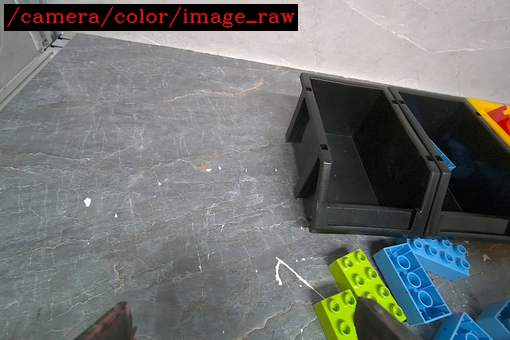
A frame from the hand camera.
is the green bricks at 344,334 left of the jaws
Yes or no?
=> no
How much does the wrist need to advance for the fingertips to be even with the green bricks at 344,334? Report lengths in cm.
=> around 5.1cm
